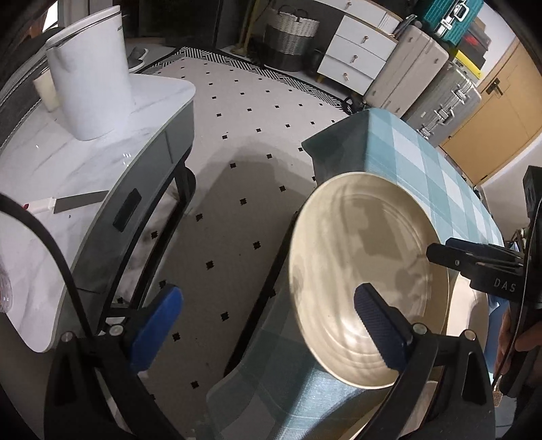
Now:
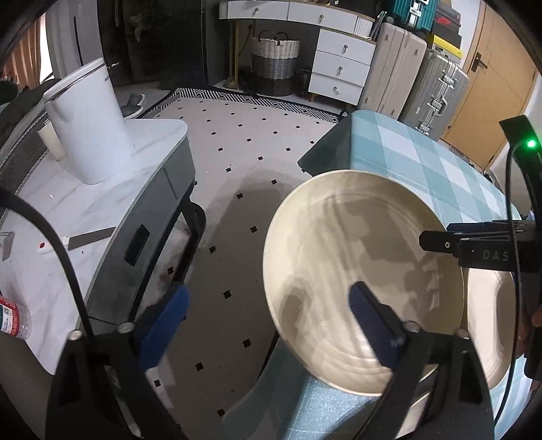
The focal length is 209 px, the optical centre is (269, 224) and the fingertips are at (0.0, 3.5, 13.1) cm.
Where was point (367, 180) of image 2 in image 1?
[380, 184]
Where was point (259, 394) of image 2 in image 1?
[243, 374]
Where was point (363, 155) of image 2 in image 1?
[377, 156]
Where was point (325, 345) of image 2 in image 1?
[328, 339]
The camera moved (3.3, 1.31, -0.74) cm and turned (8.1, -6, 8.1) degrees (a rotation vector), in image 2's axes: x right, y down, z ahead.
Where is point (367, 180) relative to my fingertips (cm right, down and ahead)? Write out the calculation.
Match in image 1: (380, 184)
Lens distortion: too large to triangulate
Depth ≈ 18.8 cm
Right of the camera ≈ 9.7 cm
Down from the camera ≈ -4.5 cm
Offset = (right, down, depth) - fingertips = (9.7, -4.5, 18.8) - (0.0, 3.5, 13.1) = (9.7, -8.0, 5.7) cm
Between the fingers? no
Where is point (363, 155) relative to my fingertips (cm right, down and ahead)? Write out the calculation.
Match in image 1: (377, 156)
Lens distortion: too large to triangulate
Depth ≈ 24.8 cm
Right of the camera ≈ 12.7 cm
Down from the camera ≈ -9.3 cm
Offset = (right, down, depth) - fingertips = (12.7, -9.3, 24.8) - (0.0, 3.5, 13.1) = (12.7, -12.8, 11.7) cm
Between the fingers? no
